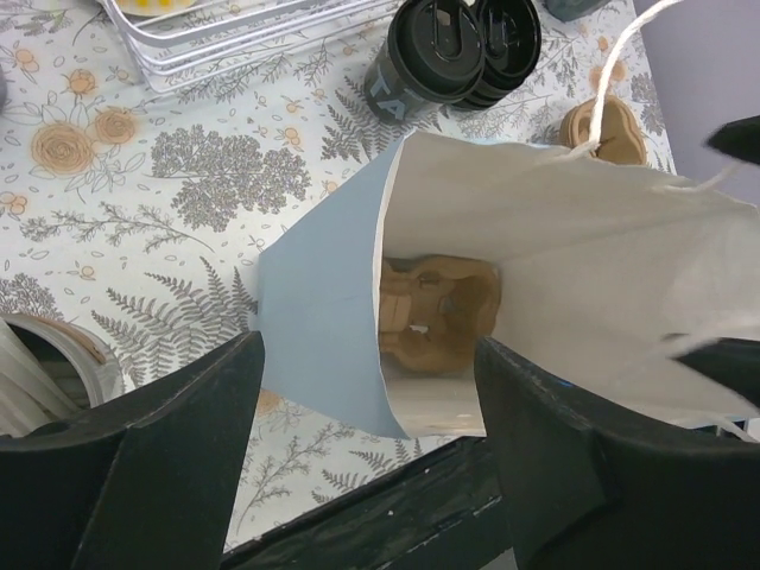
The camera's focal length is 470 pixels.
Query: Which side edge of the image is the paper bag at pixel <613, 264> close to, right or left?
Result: Right.
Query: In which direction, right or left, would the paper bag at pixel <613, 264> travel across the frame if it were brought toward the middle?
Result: Left.
